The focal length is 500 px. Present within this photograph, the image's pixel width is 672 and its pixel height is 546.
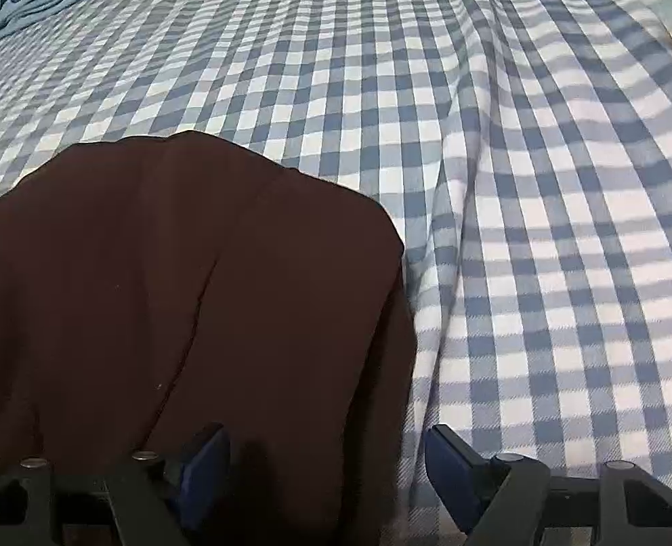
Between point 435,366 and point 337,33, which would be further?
point 337,33

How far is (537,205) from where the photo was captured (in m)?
0.305

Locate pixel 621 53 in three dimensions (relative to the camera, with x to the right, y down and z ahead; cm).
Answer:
(27.0, -21.4, 39.5)

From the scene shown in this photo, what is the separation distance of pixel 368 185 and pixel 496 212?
0.088m

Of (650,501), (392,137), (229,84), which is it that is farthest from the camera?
(229,84)

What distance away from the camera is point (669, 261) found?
0.847 feet

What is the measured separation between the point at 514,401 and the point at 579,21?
1.432 feet

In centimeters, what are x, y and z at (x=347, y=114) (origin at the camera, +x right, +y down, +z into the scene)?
(1.0, -12.9, 39.8)

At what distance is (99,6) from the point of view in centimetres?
78.7

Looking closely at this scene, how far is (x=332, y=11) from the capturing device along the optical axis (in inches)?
21.31

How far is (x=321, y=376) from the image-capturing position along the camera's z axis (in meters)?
0.190

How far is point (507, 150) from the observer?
0.342 m

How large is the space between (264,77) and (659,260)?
1.216ft

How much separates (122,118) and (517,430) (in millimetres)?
451

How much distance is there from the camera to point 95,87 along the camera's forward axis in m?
0.535

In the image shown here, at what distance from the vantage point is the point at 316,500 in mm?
165

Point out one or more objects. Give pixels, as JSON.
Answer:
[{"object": "dark garment", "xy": [132, 307]}]

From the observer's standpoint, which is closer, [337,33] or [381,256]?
[381,256]
